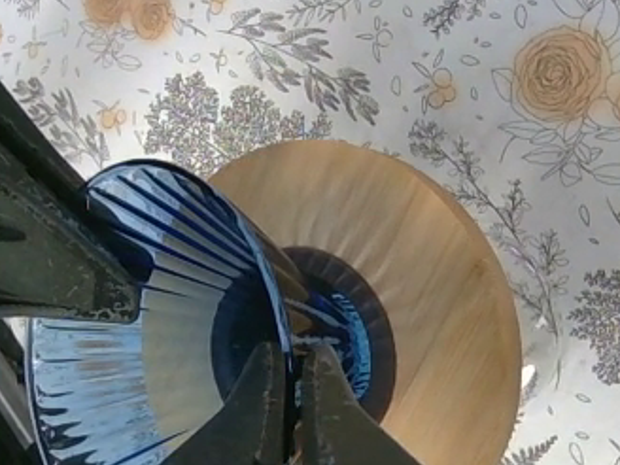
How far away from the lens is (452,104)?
337 mm

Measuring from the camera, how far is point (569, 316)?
30.7 cm

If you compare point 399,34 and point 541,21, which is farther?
point 399,34

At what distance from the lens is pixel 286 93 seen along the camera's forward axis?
0.385 metres

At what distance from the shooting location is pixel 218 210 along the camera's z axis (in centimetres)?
17.5

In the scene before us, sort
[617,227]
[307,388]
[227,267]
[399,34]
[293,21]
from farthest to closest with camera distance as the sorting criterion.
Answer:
[293,21] → [399,34] → [617,227] → [227,267] → [307,388]

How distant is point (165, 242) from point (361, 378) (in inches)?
2.42

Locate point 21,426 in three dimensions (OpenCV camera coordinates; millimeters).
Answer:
(-197, 132, 495)

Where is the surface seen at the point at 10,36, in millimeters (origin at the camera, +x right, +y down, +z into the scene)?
(-205, -134, 508)

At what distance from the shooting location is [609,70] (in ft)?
0.990

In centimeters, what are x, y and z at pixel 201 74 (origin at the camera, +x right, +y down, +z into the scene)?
(-6.1, -8.7, 41.6)

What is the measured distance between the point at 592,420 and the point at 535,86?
14.2cm

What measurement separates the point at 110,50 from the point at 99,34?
0.58 inches

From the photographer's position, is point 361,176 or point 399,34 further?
point 399,34

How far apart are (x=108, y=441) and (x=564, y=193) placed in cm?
20.9

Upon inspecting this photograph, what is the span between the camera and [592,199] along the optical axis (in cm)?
30.4

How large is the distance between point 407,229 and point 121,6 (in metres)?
0.326

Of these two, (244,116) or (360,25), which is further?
(244,116)

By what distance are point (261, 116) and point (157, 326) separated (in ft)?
0.694

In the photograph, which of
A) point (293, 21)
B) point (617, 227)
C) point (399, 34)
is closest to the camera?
point (617, 227)

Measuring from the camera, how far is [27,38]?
49.9cm

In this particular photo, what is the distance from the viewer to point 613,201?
30.0cm

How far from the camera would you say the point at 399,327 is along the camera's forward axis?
188mm
